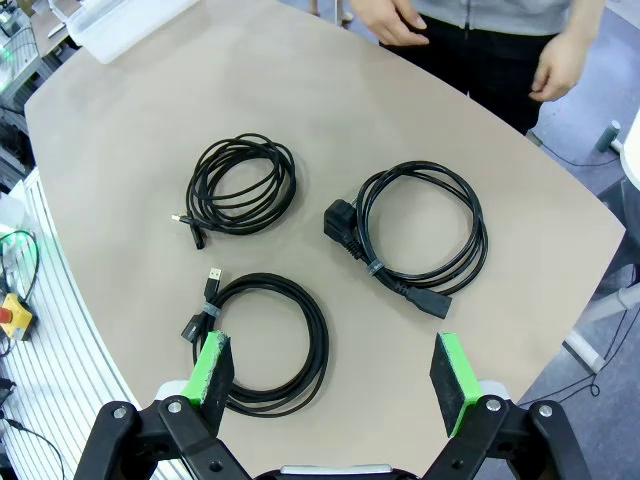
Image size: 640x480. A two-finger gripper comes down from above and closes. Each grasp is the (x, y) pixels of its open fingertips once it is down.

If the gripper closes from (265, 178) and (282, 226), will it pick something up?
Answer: Yes

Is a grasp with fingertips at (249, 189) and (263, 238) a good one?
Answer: Yes

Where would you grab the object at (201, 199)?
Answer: [[228, 189], [249, 243]]

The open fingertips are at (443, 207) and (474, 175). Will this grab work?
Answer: Yes

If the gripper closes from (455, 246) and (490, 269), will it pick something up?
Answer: Yes

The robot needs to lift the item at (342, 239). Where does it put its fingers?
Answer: [[456, 237], [495, 247]]

